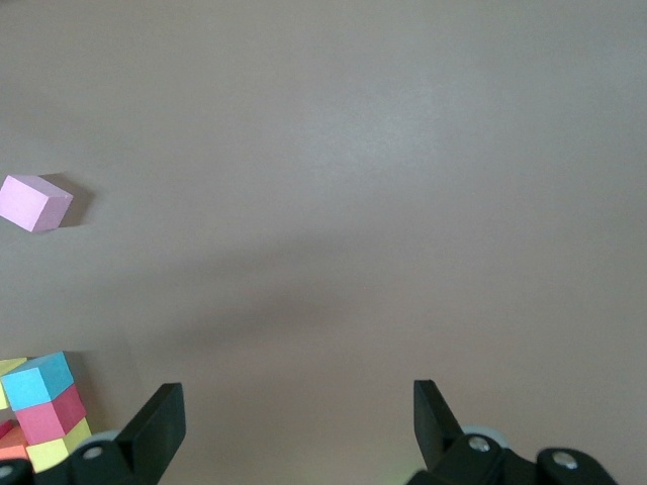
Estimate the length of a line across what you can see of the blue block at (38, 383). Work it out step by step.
Real span: about 7.0 cm
Edge pixels: (30, 361), (45, 402)
Span in the image = sqrt((45 - 30)^2 + (402 - 361)^2) = 44 px
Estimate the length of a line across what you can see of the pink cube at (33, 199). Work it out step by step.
Real span: about 7.5 cm
Edge pixels: (20, 225), (43, 180)
Span in the image = sqrt((43 - 20)^2 + (225 - 180)^2) = 51 px
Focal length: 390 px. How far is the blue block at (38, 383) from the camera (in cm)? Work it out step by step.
Distance from the camera = focal length * real span / span in the image = 390 * 7.0 / 44 = 62.0 cm
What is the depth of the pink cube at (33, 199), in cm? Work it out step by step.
Distance from the camera = focal length * real span / span in the image = 390 * 7.5 / 51 = 57.4 cm
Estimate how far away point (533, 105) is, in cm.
59.6
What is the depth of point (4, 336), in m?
0.64
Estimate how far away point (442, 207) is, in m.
0.62
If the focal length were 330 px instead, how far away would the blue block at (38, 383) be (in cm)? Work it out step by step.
Distance from the camera = focal length * real span / span in the image = 330 * 7.0 / 44 = 52.5 cm
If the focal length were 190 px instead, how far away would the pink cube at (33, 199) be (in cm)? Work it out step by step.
Distance from the camera = focal length * real span / span in the image = 190 * 7.5 / 51 = 27.9 cm
